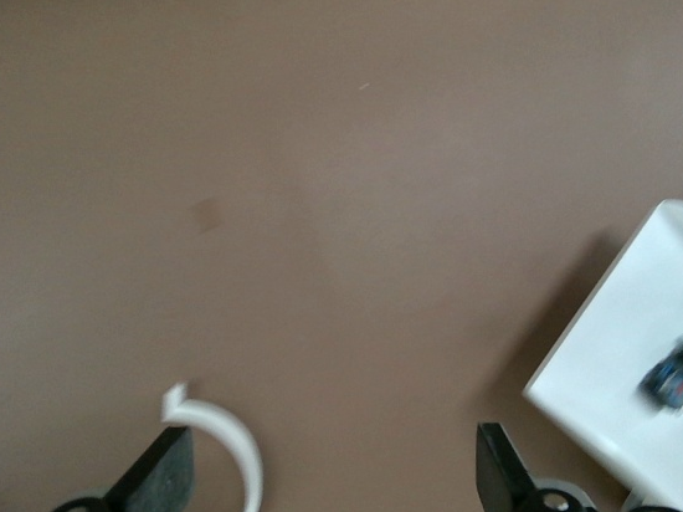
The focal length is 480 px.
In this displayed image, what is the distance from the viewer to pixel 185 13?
1.620ft

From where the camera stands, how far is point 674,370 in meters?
0.524

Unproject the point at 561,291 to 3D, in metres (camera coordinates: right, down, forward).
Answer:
(0.255, 0.041, 0.541)

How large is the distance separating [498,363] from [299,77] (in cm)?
37.7

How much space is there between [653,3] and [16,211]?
0.765 meters

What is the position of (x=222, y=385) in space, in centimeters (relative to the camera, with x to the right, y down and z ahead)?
(-11.6, 12.7, 47.8)

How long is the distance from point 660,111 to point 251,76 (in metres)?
0.499

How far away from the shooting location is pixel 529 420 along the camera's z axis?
0.526 metres

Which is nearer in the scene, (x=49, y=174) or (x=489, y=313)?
(x=49, y=174)

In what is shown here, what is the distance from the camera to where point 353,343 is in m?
0.501

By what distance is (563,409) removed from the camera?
50.2 centimetres

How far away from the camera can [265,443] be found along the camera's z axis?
481 millimetres

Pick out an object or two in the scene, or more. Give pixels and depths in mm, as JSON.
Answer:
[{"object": "button", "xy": [681, 372], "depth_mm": 522}]

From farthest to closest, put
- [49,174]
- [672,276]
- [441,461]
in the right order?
[672,276] > [441,461] > [49,174]

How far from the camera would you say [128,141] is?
0.478 metres

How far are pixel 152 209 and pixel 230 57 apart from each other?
0.572 ft

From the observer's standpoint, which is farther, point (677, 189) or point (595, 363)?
point (677, 189)

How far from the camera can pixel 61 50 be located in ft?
1.553
